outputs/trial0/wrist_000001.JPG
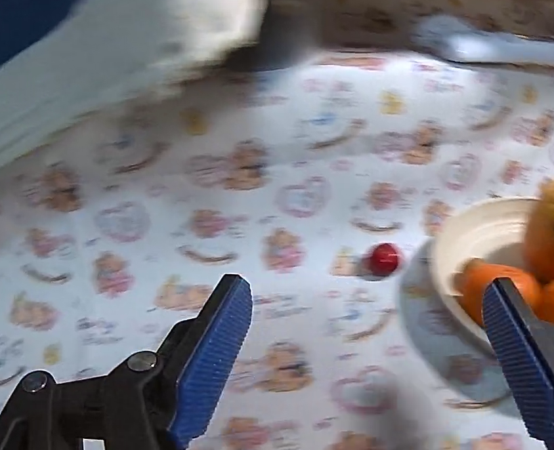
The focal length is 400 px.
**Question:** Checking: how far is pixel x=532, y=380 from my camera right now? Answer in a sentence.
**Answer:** Pixel x=532, y=380 has a depth from the camera of 7.1 cm.

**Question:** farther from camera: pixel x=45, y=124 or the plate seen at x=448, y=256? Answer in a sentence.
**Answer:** Comparing the plate seen at x=448, y=256 and pixel x=45, y=124, the more distant object is the plate seen at x=448, y=256.

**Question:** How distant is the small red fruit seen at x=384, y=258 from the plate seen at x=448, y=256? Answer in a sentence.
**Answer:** Taking depth into account, the plate seen at x=448, y=256 and the small red fruit seen at x=384, y=258 are 4.7 cm apart.

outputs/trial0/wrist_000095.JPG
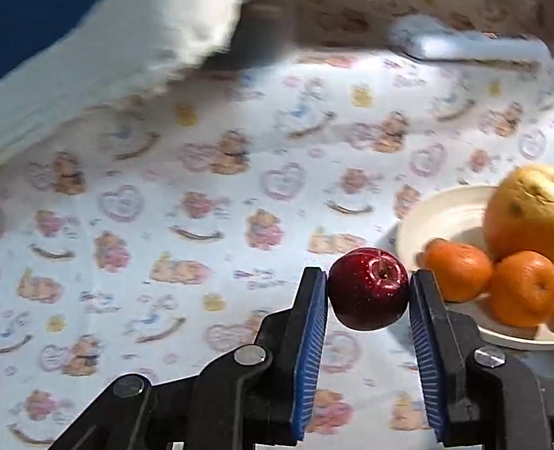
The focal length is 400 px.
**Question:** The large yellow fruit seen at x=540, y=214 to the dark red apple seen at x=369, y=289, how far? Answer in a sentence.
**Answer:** The large yellow fruit seen at x=540, y=214 and the dark red apple seen at x=369, y=289 sit about 18.9 cm from each other.

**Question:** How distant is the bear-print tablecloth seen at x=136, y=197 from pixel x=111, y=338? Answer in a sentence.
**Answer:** Measured point to point, pixel x=111, y=338 and the bear-print tablecloth seen at x=136, y=197 are 10.9 cm apart.

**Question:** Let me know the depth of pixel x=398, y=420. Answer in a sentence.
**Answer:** The camera is separated from pixel x=398, y=420 by 20.0 cm.

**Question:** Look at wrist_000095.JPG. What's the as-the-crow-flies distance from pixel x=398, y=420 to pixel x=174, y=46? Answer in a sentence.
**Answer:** Going straight from pixel x=398, y=420 to pixel x=174, y=46 covers 21.9 cm.

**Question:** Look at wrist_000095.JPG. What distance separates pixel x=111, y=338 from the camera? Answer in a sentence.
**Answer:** The image puts pixel x=111, y=338 at a depth of 26.7 cm.

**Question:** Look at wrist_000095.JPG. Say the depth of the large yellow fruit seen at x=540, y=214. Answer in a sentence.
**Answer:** The range from the camera to the large yellow fruit seen at x=540, y=214 is 23.1 cm.

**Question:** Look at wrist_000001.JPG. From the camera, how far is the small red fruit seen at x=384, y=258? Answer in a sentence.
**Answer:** Measured from the camera, the small red fruit seen at x=384, y=258 is 28.4 cm away.

